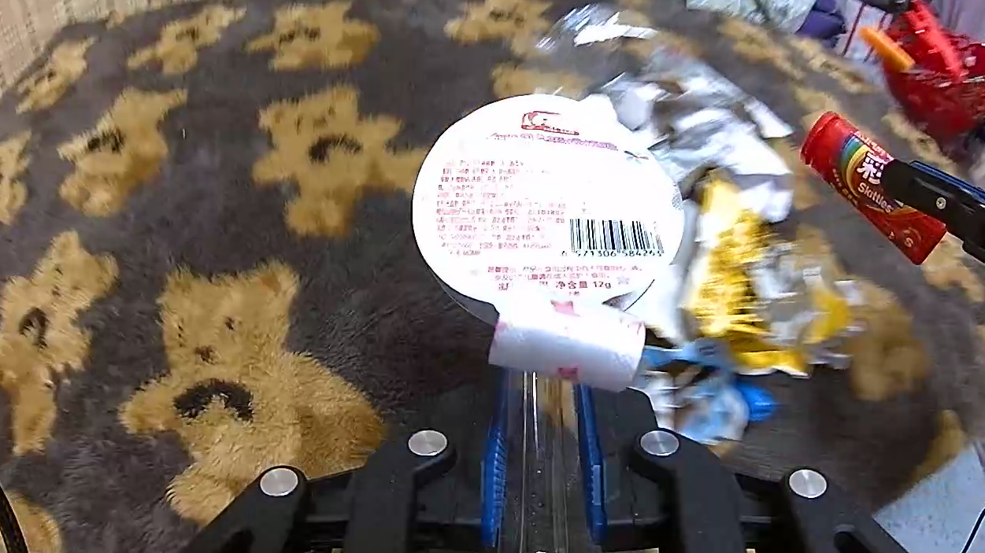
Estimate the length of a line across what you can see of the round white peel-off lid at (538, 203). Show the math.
Real size ≈ 7.0 cm
Opposite edges: (413, 222), (674, 184)
Apparent size = √((674 − 413)² + (222 − 184)²) = 264 px
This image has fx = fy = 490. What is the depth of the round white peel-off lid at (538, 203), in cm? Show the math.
Depth = focal length × real size / apparent size = 490 × 7.0 / 264 = 13.0 cm
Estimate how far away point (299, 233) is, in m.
0.219
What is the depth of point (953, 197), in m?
0.149
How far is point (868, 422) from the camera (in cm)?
20.1
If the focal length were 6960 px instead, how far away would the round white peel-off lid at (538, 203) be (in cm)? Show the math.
Depth = focal length × real size / apparent size = 6960 × 7.0 / 264 = 184.5 cm
